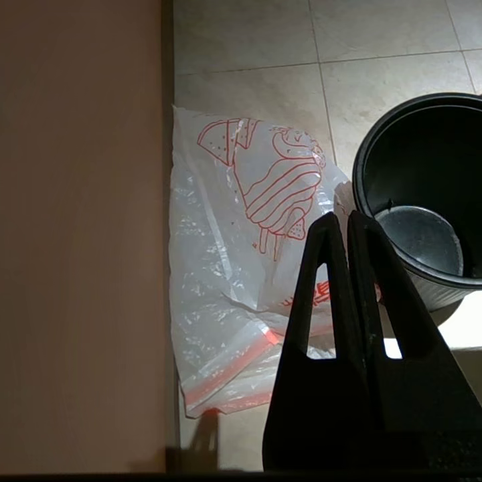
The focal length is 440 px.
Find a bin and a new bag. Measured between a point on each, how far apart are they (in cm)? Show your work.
Bin: pixel (464, 187), depth ≈ 67.8 cm
New bag: pixel (252, 200), depth ≈ 64.6 cm
Difference across the image ≈ 32.8 cm
Depth difference = 67.8 - 64.6 = 3.2 cm
Straight-line distance = sqrt(difference across the image^2 + depth difference^2) = sqrt(32.8^2 + 3.2^2) = 33.0 cm
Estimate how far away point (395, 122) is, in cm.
53.7
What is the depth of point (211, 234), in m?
0.655
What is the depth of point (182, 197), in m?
0.677
